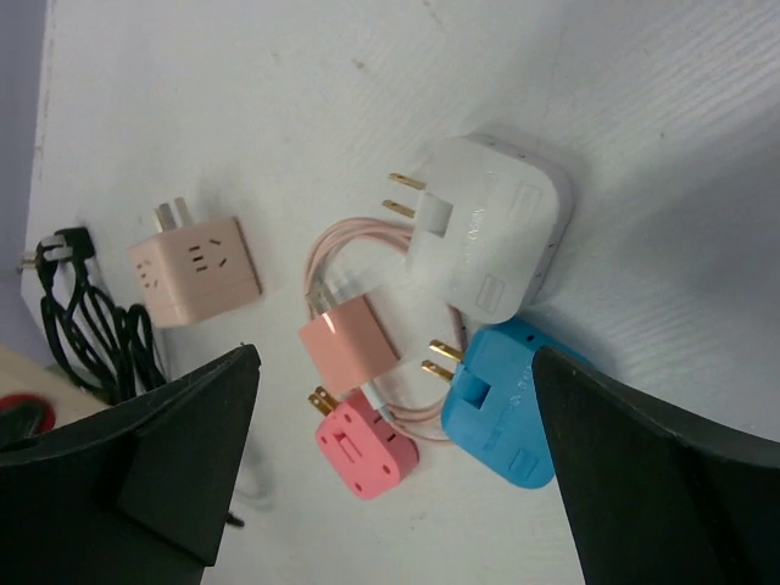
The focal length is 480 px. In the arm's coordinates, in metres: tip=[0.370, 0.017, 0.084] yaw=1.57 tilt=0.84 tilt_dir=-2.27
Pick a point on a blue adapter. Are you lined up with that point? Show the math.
Blue adapter: at (491, 417)
Spot straight below the gripper: (486, 306)
Error right in the image ≈ 0.006 m
Error up in the image ≈ -0.050 m
Image right, in the arm's axes = (cos(yaw), sin(yaw)) = (cos(1.57), sin(1.57)) = (0.001, 1.000)
Image up, in the arm's axes = (-sin(yaw), cos(yaw)) = (-1.000, 0.001)
Move = error right × image right + error up × image up = 0.006 × (0.001, 1.000) + (-0.050) × (-1.000, 0.001) = (0.050, 0.006) m
Goal = tip + move = (0.370, 0.017) + (0.050, 0.006) = (0.420, 0.023) m
Distance to move = √(0.050² + 0.006²) = 0.050 m
Lined up (within 0.02 m)? 0.050 ≥ 0.02, so no
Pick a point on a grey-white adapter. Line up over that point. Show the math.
Grey-white adapter: at (491, 216)
Spot straight below the gripper: (486, 306)
Error right in the image ≈ -0.001 m
Error up in the image ≈ 0.035 m
Image right, in the arm's axes = (cos(yaw), sin(yaw)) = (cos(1.57), sin(1.57)) = (0.001, 1.000)
Image up, in the arm's axes = (-sin(yaw), cos(yaw)) = (-1.000, 0.001)
Move = error right × image right + error up × image up = -0.001 × (0.001, 1.000) + 0.035 × (-1.000, 0.001) = (-0.035, -0.001) m
Goal = tip + move = (0.370, 0.017) + (-0.035, -0.001) = (0.335, 0.016) m
Distance to move = √((-0.035)² + (-0.001)²) = 0.035 m
Already lined up (within 0.02 m)? 0.035 ≥ 0.02, so no
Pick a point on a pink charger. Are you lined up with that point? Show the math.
Pink charger: at (369, 456)
Spot straight below the gripper: (486, 306)
Error right in the image ≈ -0.070 m
Error up in the image ≈ -0.113 m
Image right, in the arm's axes = (cos(yaw), sin(yaw)) = (cos(1.57), sin(1.57)) = (0.001, 1.000)
Image up, in the arm's axes = (-sin(yaw), cos(yaw)) = (-1.000, 0.001)
Move = error right × image right + error up × image up = -0.070 × (0.001, 1.000) + (-0.113) × (-1.000, 0.001) = (0.113, -0.070) m
Goal = tip + move = (0.370, 0.017) + (0.113, -0.070) = (0.483, -0.053) m
Distance to move = √(0.113² + (-0.070)²) = 0.133 m
Lined up (within 0.02 m)? 0.133 ≥ 0.02, so no
